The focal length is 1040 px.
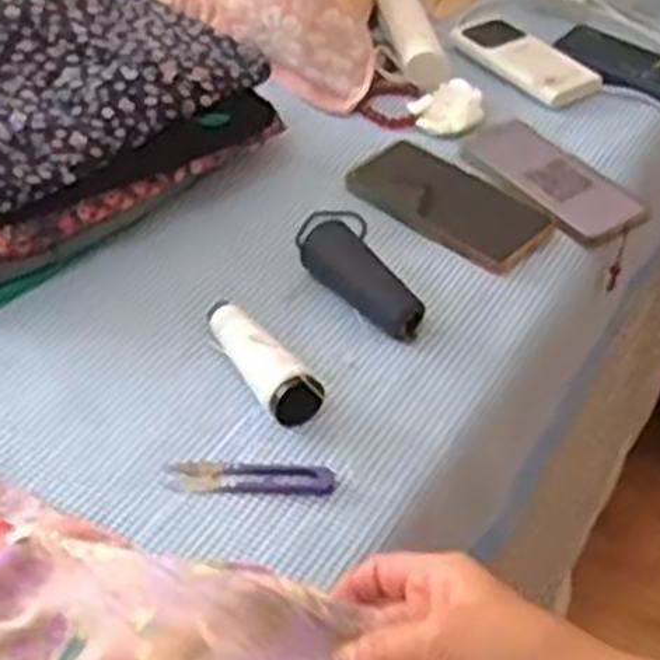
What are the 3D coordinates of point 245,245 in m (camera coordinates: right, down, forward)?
(-0.065, -0.064, 0.798)

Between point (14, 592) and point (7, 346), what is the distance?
0.733ft

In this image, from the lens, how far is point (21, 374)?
68.4 cm

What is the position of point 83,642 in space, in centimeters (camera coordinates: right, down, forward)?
(-11.6, 14.7, 48.2)

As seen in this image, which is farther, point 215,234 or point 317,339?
point 215,234

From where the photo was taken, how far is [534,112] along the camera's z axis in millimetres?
955

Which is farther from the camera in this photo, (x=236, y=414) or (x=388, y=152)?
(x=388, y=152)

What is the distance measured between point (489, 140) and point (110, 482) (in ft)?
1.562

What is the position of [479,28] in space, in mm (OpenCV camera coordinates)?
(149, -300, 1052)

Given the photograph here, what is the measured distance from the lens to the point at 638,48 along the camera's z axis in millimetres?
1041

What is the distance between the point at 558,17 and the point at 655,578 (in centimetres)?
61.5

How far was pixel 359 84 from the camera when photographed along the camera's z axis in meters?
0.965

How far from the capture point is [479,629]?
0.424 m

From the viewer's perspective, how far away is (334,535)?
0.614 meters

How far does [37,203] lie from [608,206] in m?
0.455

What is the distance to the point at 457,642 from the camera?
0.421 m

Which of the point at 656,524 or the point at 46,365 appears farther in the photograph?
the point at 656,524

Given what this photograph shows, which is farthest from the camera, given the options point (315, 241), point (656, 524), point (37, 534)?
point (656, 524)

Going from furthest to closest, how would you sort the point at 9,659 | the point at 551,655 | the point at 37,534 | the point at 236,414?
the point at 236,414 → the point at 37,534 → the point at 9,659 → the point at 551,655

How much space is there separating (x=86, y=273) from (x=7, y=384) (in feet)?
0.384

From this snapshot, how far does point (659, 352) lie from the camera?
1119 millimetres

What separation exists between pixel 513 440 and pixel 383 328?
133 millimetres

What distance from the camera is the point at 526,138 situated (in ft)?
3.036
